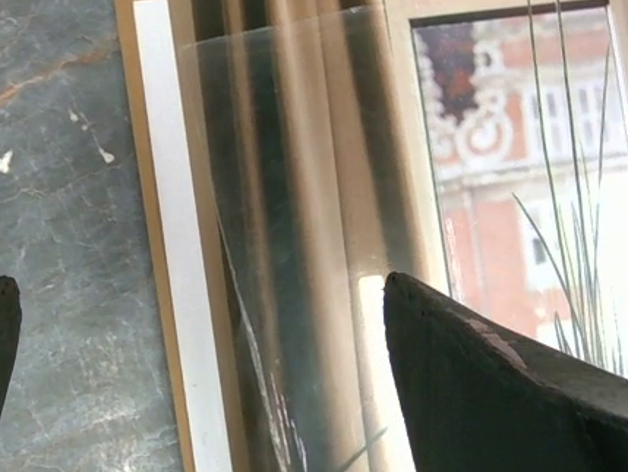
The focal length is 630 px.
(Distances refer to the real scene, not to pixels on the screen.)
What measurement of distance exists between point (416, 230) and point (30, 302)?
183 mm

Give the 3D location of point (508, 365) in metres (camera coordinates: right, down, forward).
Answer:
(0.027, 0.018, 0.096)

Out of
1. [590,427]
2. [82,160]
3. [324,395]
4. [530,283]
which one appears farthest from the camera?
[530,283]

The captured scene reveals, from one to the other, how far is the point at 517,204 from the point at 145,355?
189mm

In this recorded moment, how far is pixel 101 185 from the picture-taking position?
28.2 cm

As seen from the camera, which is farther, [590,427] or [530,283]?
[530,283]

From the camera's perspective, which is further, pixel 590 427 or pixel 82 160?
pixel 82 160

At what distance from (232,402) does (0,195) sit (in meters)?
0.143

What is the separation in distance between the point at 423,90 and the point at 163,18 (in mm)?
128

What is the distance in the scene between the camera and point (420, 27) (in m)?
0.311

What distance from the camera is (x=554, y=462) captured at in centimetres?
8.4

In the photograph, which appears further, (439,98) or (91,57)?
(439,98)

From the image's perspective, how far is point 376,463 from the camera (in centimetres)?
30.6

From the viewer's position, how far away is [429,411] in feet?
0.410

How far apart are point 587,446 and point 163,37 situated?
258 mm

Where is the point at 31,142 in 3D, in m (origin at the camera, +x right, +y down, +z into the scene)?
(-0.131, -0.043, 0.275)

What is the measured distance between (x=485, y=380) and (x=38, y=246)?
23.2 centimetres

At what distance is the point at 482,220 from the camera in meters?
0.317

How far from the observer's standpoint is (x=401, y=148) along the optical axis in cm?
30.8

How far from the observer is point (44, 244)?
276 mm

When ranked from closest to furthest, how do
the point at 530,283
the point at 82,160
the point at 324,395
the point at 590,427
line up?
the point at 590,427
the point at 82,160
the point at 324,395
the point at 530,283

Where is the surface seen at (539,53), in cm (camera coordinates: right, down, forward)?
(10.7, -8.8, 32.3)

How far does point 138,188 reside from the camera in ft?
0.939
